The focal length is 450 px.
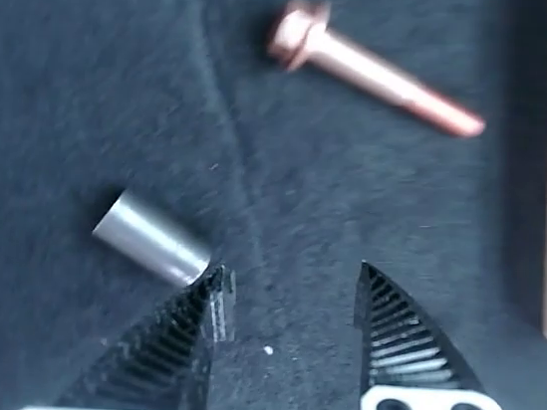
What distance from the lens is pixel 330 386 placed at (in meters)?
0.198

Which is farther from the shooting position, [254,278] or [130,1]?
[254,278]

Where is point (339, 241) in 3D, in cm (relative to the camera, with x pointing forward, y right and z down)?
(17.0, 2.5, 1.4)

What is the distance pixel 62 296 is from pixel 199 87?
0.305 feet

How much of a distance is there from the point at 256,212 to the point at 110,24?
0.076 meters

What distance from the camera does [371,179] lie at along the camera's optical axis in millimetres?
161

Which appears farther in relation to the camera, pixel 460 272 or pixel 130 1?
pixel 460 272

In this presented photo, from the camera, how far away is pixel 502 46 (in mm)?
146

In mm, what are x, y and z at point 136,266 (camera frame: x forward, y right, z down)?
(166, -50, 22)

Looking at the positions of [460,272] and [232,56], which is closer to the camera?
[232,56]

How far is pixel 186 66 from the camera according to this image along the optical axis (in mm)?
141

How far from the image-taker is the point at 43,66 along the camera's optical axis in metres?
0.138

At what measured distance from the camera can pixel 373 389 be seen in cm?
8.1

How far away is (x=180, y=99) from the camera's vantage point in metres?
0.145

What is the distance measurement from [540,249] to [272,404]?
13.0 cm

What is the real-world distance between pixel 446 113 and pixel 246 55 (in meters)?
0.069

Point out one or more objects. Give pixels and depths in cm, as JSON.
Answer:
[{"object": "black cloth", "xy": [44, 78], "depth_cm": 13.9}]

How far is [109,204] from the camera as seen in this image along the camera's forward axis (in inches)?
6.15
